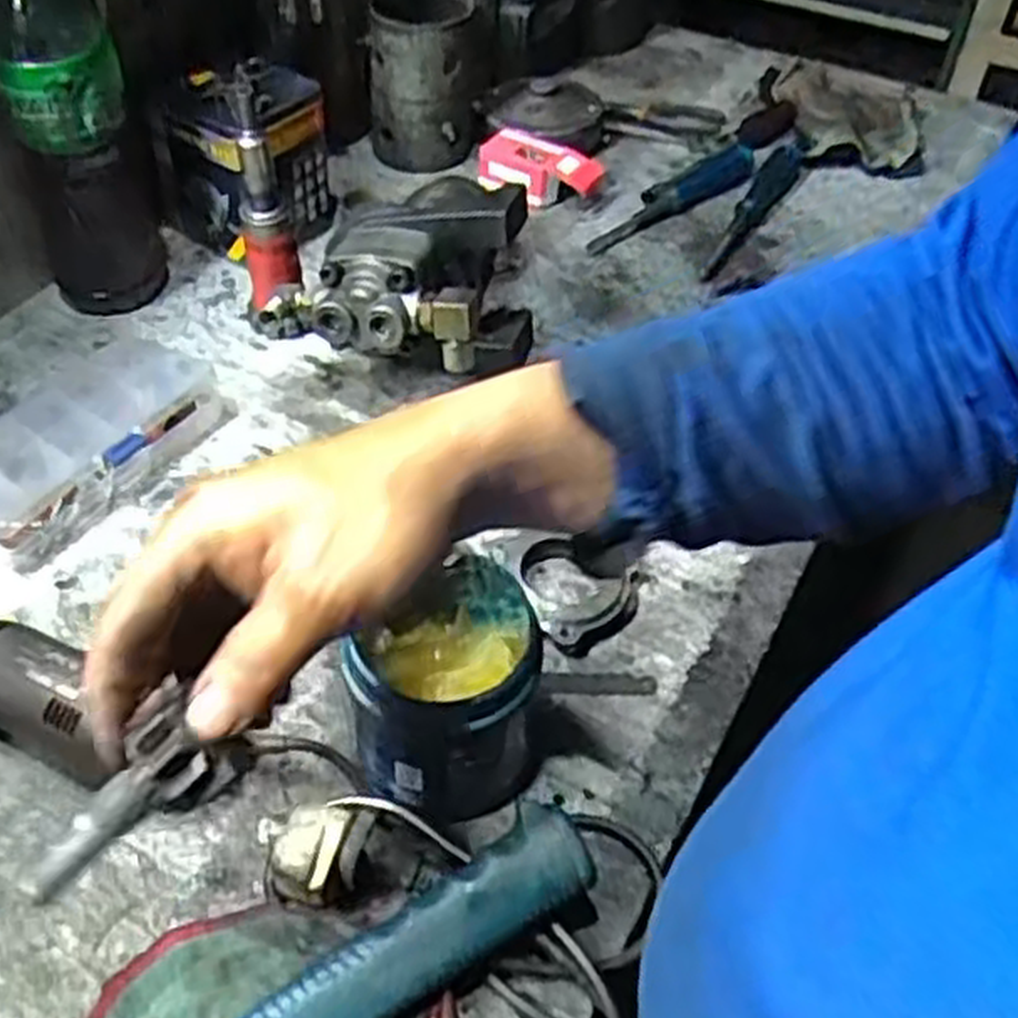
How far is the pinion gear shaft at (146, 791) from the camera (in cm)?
35.1
